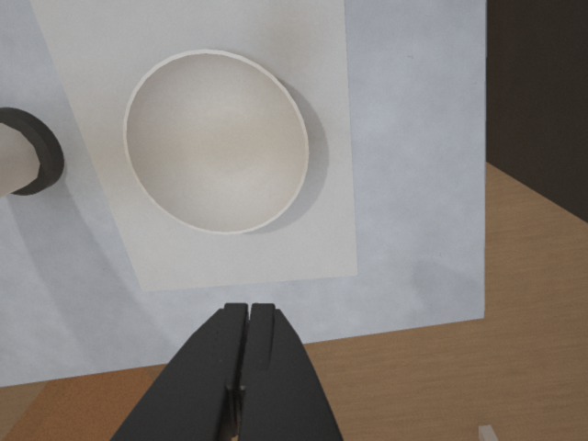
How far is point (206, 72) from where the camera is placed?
0.998 feet

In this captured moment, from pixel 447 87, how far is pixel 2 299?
605 mm

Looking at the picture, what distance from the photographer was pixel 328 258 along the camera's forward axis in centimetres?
41.2

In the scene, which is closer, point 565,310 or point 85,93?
point 85,93

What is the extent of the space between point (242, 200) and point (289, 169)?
6.4 cm

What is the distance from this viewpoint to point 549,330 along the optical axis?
1478mm

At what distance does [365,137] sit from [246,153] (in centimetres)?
12.3

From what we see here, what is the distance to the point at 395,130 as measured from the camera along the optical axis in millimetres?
345

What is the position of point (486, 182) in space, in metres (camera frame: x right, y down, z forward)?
(0.676, -0.134, 1.201)

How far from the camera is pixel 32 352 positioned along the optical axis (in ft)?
1.658

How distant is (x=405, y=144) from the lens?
351 millimetres

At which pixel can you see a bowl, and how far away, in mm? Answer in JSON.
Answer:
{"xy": [216, 141], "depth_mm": 351}

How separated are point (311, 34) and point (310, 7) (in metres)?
0.021

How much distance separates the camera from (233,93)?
1.072 ft

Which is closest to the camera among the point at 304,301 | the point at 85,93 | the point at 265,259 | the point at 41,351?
the point at 85,93

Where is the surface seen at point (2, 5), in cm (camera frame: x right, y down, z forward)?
(-26.5, -19.5, 31.0)

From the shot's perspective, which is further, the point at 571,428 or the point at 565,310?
the point at 571,428

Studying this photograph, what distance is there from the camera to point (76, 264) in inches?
17.03
